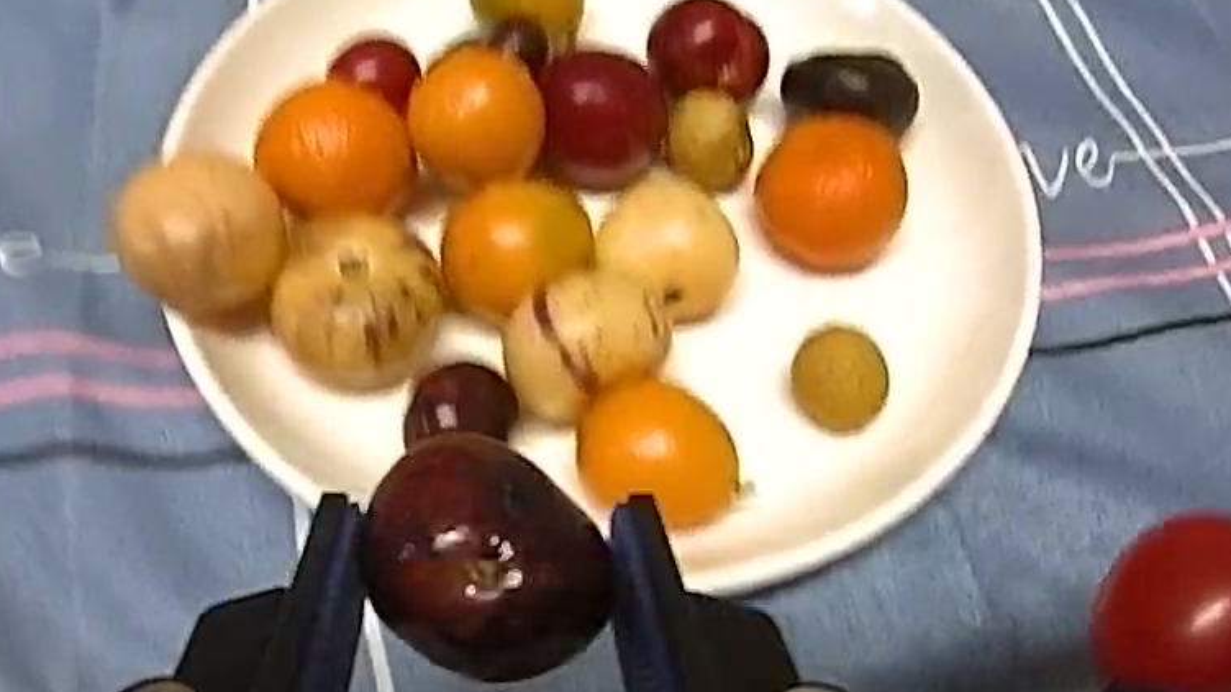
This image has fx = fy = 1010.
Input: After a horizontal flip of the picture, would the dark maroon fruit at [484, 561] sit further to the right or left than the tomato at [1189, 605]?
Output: right
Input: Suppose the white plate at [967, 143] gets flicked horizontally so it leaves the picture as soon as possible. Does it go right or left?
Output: right
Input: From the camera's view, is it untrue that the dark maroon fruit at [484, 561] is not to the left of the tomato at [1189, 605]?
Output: yes
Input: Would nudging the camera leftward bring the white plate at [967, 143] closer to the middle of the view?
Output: no
